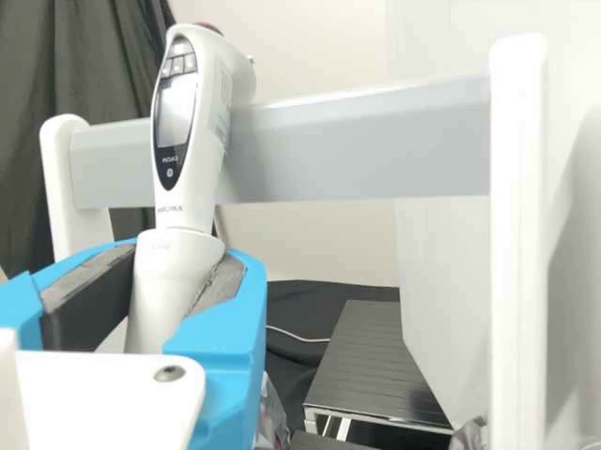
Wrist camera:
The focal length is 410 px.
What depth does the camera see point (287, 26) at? 37.4 in
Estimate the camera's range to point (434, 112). 6.9 in
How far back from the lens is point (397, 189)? 7.4 in
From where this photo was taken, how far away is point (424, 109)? 6.9 in
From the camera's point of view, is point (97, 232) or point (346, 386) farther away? point (346, 386)
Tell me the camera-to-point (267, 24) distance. 38.0 in
